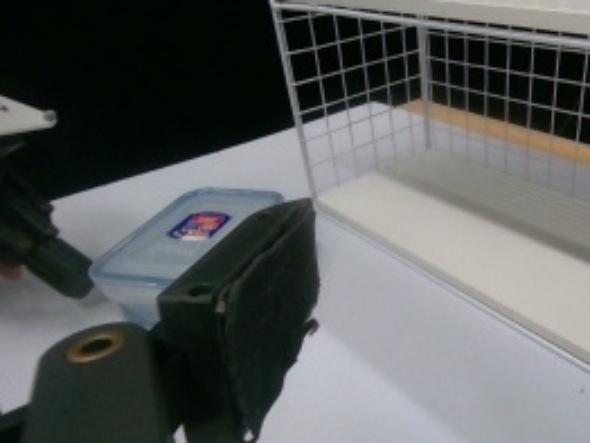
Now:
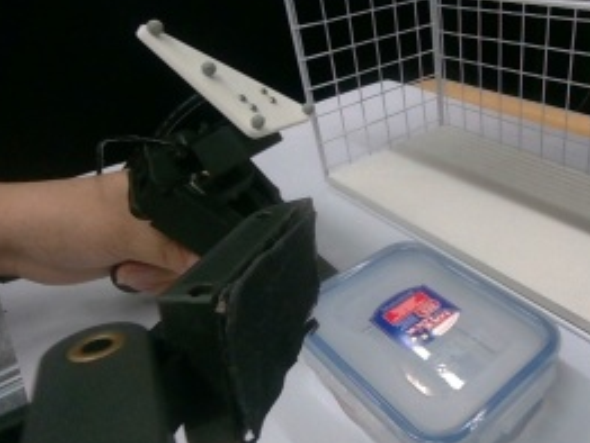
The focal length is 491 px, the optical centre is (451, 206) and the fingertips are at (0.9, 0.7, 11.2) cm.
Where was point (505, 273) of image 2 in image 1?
[491, 295]
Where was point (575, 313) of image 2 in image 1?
[560, 336]
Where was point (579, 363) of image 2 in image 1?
[564, 386]
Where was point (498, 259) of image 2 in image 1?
[484, 281]
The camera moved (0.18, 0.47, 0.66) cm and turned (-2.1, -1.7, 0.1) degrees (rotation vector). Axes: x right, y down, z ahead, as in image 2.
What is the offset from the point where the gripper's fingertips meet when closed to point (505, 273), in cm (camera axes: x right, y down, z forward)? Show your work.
Match in image 1: (491, 295)
Lens distortion: small
Corrected for the turn = (491, 295) rotated by (2.1, 1.7, -0.1) degrees = (506, 277)
Parallax in y = 277 - 273 = 4 px, too small to triangulate
Depth ~ 32.7 cm
Right of the camera = (x - centre x) * depth / focal length = (505 - 451) * 32.7 / 491 = 3.6 cm
Down from the camera = (y - centre y) * depth / focal length = (273 - 206) * 32.7 / 491 = 4.5 cm
Offset = (right, down, depth) - fingertips = (3.6, 4.5, 32.7) - (0.9, 0.7, 11.2) = (2.7, 3.8, 21.5) cm
Is that point where the fingertips would close? no
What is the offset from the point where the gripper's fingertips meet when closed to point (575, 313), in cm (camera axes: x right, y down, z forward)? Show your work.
Match in image 1: (560, 336)
Lens distortion: small
Corrected for the turn = (560, 336) rotated by (2.1, 1.7, -0.1) degrees = (575, 318)
Parallax in y = 318 - 313 = 5 px, too small to triangulate
Depth ~ 29.3 cm
Right of the camera = (x - centre x) * depth / focal length = (575 - 451) * 29.3 / 491 = 7.4 cm
Down from the camera = (y - centre y) * depth / focal length = (313 - 206) * 29.3 / 491 = 6.4 cm
Offset = (right, down, depth) - fingertips = (7.4, 6.4, 29.3) - (0.9, 0.7, 11.2) = (6.5, 5.7, 18.1) cm
Is that point where the fingertips would close? no
